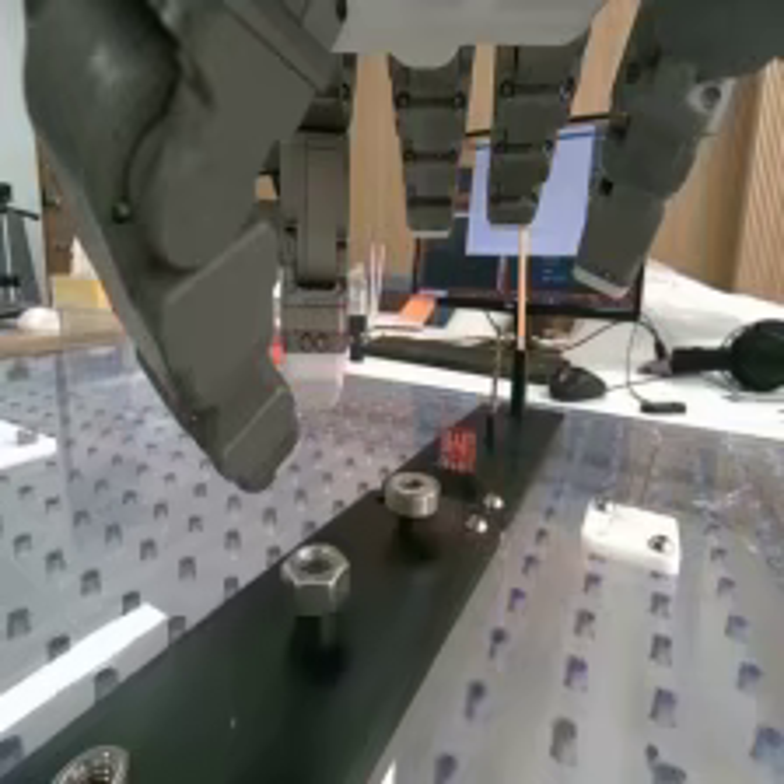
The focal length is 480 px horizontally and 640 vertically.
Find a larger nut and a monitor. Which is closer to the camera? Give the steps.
Larger nut: pixel (320, 575), depth ≈ 14.2 cm
Monitor: pixel (477, 264), depth ≈ 114.7 cm
Comparison: 14.2 < 114.7
Closer: larger nut
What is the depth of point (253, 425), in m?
0.098
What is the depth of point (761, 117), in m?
2.056
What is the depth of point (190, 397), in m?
0.081
